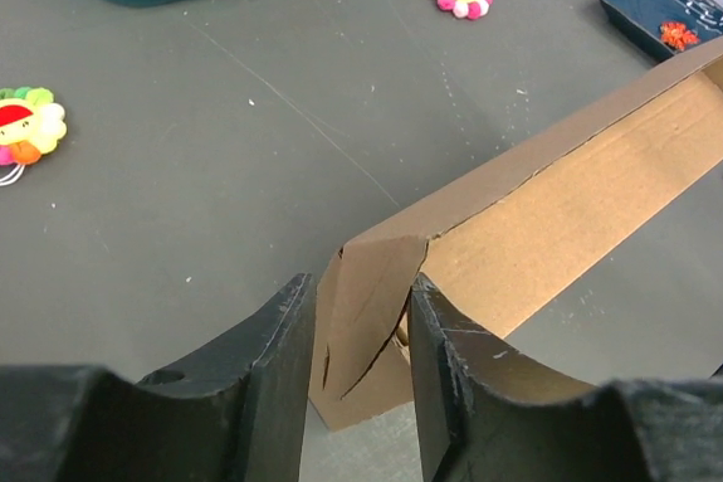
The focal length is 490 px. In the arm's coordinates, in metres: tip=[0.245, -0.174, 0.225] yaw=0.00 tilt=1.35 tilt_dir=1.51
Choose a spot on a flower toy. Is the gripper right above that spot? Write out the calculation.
Flower toy: at (6, 128)
Where the gripper would land: (338, 313)
Offset right in the picture ~ -0.204 m
Offset up in the picture ~ 0.154 m
Picture right, in the arm's axes = (cos(yaw), sin(yaw)) = (cos(0.00), sin(0.00)) = (1.000, 0.000)
Picture up, in the arm's axes = (-sin(yaw), cos(yaw)) = (0.000, 1.000)
Move = offset right * picture right + offset up * picture up = -0.204 * (1.000, 0.000) + 0.154 * (0.000, 1.000) = (-0.204, 0.154) m
Target = tip + move = (0.245, -0.174) + (-0.204, 0.154) = (0.041, -0.020) m
Length of the move = sqrt((-0.204)**2 + 0.154**2) = 0.256 m
Lined up (within 0.02 m)? 0.256 >= 0.02, so no
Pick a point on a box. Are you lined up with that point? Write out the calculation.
Box: at (543, 210)
Where the gripper would land: (338, 313)
Offset right in the picture ~ 0.087 m
Offset up in the picture ~ 0.048 m
Picture right, in the arm's axes = (cos(yaw), sin(yaw)) = (cos(0.00), sin(0.00)) = (1.000, 0.000)
Picture up, in the arm's axes = (-sin(yaw), cos(yaw)) = (0.000, 1.000)
Move = offset right * picture right + offset up * picture up = 0.087 * (1.000, 0.000) + 0.048 * (0.000, 1.000) = (0.087, 0.048) m
Target = tip + move = (0.245, -0.174) + (0.087, 0.048) = (0.332, -0.126) m
Length of the move = sqrt(0.087**2 + 0.048**2) = 0.099 m
Lined up (within 0.02 m)? 0.099 >= 0.02, so no
